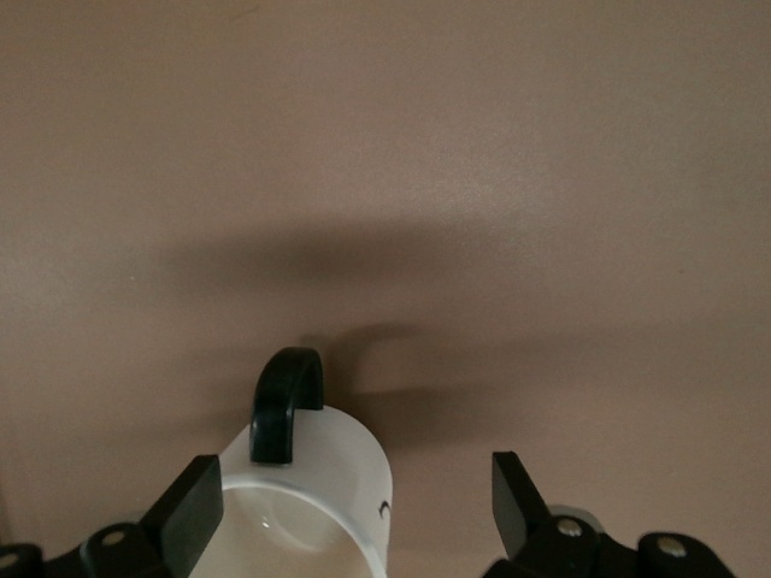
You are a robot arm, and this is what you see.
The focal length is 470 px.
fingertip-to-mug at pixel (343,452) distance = 46 mm
